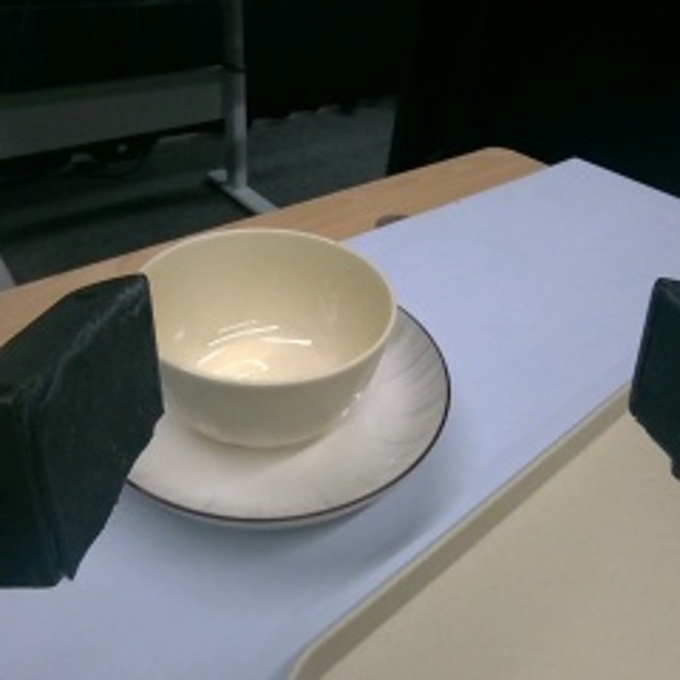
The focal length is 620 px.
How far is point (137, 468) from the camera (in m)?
0.27
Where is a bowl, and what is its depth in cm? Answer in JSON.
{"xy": [273, 301], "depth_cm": 34.1}
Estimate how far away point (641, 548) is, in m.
0.28
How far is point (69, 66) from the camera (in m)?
1.55
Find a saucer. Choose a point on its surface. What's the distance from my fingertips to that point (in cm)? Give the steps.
Where the fingertips would meet: pixel (381, 313), depth ~ 10.8 cm
Saucer: pixel (307, 483), depth ~ 28.1 cm
Forward = object depth - fingertip depth = 28.1 - 10.8 = 17.3 cm
Right of the fingertips ~ -2.6 cm
Down from the fingertips ~ 7.0 cm
Distance = sqrt(forward**2 + right**2 + down**2) = sqrt(17.3**2 + (-2.6)**2 + 7.0**2) = 18.8 cm
